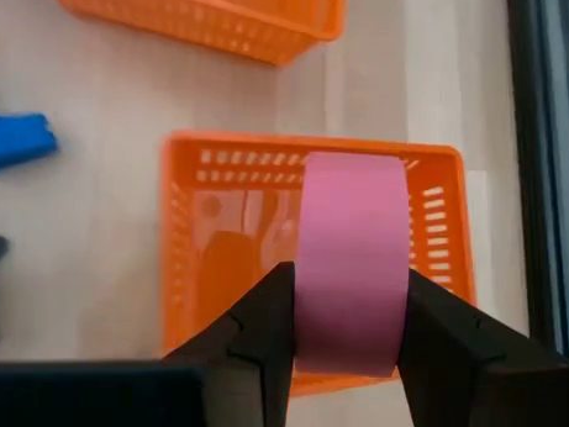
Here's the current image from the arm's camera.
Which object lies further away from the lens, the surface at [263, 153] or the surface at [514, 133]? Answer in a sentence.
The farther one is the surface at [514, 133].
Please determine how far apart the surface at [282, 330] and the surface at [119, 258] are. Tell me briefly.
Estimated: 0.158 m.
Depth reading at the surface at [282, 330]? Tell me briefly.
Around 0.074 m.
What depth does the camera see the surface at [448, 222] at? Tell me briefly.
About 0.211 m.
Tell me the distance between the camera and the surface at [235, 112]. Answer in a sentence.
It's roughly 0.236 m from the lens.
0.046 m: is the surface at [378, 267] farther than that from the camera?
Yes.
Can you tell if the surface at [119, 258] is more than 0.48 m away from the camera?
No.
